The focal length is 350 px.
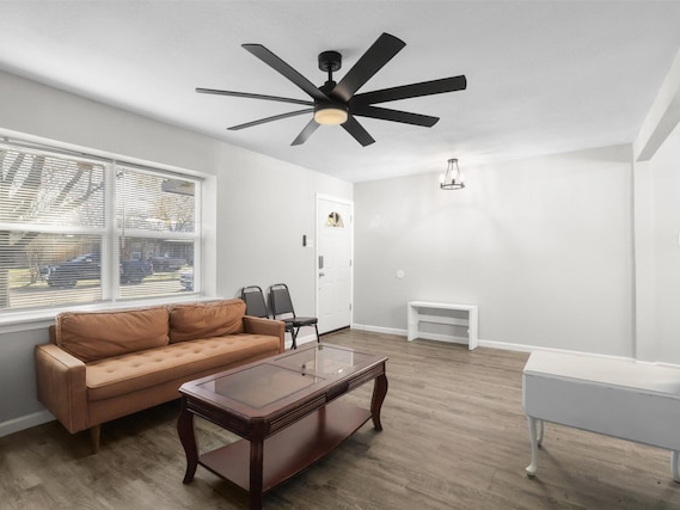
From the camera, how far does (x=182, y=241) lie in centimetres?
379

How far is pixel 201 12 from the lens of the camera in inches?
73.2

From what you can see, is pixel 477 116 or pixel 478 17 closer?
pixel 478 17

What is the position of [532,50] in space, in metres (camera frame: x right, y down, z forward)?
(1.22, -1.30, 2.28)

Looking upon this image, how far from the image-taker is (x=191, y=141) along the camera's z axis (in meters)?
3.66

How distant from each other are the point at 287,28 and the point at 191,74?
908 millimetres

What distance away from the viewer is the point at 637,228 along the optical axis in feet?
13.1

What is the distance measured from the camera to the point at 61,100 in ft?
8.88

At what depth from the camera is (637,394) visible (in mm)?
1754

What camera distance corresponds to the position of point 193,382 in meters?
2.09

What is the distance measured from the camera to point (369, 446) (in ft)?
7.79

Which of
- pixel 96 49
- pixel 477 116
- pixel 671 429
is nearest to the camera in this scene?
pixel 671 429

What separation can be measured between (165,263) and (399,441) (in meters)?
2.83

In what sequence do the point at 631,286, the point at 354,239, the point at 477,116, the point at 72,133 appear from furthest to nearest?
the point at 354,239 → the point at 631,286 → the point at 477,116 → the point at 72,133

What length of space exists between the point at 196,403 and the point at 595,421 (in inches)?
82.4

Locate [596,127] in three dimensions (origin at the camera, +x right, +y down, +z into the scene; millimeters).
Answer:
(2560, -1278, 3606)

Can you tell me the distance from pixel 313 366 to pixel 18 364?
2.16 metres

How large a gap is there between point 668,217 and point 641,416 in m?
3.15

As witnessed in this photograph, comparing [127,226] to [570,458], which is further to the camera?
[127,226]

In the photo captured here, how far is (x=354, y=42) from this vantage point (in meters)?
2.12

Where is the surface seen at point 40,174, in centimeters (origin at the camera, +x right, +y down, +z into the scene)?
(-241, -64, 273)

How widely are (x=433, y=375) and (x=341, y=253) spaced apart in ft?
8.61
